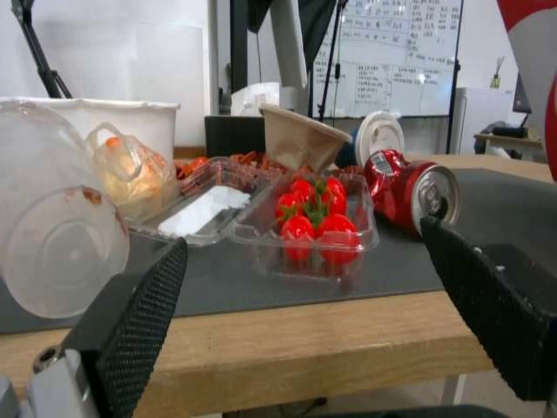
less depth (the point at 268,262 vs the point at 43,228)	the point at 43,228
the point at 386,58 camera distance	2494 mm
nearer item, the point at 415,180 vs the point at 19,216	the point at 19,216
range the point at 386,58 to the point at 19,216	2801 mm
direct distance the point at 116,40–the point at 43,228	631 mm
